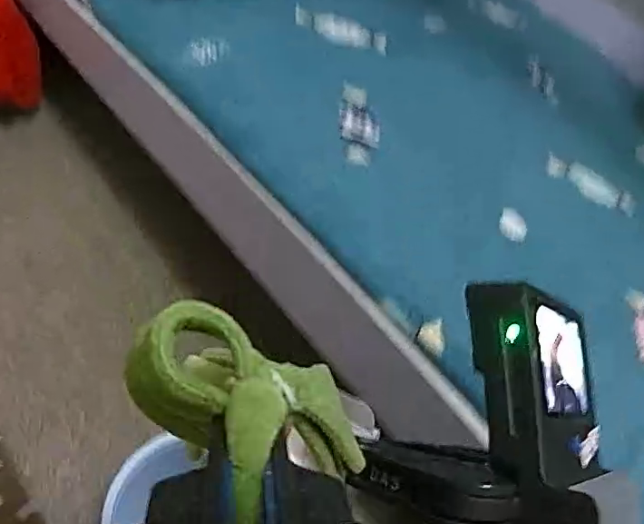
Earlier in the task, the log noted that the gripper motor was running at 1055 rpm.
Between the point at pixel <237, 393> and the teal cover at pixel <463, 157>, which is at greater depth?
=> teal cover
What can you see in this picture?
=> A dark gripper with a soft green object is seen above a pale blue container, next to a teal surface with candy-like prints, with a small black device showing a lit screen and brownish floor to the left.
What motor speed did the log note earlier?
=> 1055 rpm
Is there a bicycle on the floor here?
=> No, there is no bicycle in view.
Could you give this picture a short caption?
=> A gripper holds a soft green item over a pale blue container beside a teal patterned surface.
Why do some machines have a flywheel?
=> A flywheel stores rotational energy and helps keep the machine's speed steady.
